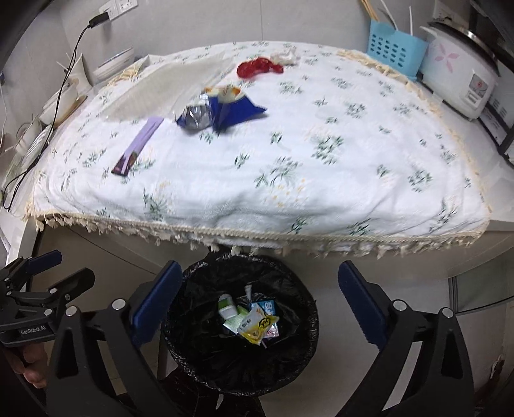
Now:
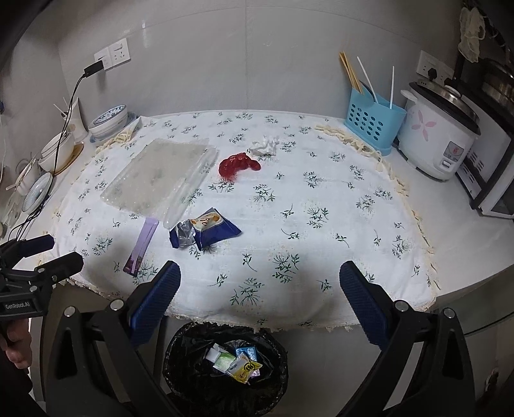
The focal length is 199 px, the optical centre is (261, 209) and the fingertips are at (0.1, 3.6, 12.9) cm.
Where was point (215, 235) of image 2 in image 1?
[234, 115]
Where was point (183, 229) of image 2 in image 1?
[194, 116]
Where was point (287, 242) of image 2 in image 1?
[324, 126]
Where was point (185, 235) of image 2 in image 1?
[196, 121]
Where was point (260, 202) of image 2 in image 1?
[286, 94]
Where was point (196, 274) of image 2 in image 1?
[206, 158]
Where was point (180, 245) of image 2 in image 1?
[188, 127]
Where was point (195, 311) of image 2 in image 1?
[200, 207]
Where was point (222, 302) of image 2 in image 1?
[242, 187]
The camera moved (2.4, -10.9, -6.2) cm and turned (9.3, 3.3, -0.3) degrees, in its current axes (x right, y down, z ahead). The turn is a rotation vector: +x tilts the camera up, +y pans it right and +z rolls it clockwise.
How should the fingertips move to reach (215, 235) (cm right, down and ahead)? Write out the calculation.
Match in image 1: (234, 115)
Lens distortion: too large to triangulate
Estimated depth ≈ 27.0 cm
Right of the camera ≈ -6.4 cm
Down from the camera ≈ 3.6 cm
Offset = (right, down, depth) - fingertips = (-6.4, 3.6, 27.0) - (0.1, 3.6, 12.9) = (-6.5, 0.0, 14.1) cm
Between the fingers? no
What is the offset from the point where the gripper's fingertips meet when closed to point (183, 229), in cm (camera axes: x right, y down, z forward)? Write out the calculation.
Match in image 1: (194, 116)
Lens distortion: too large to triangulate
Estimated depth ≈ 26.7 cm
Right of the camera ≈ -11.1 cm
Down from the camera ≈ 2.9 cm
Offset = (right, down, depth) - fingertips = (-11.1, 2.9, 26.7) - (0.1, 3.6, 12.9) = (-11.2, -0.7, 13.8) cm
Between the fingers? no
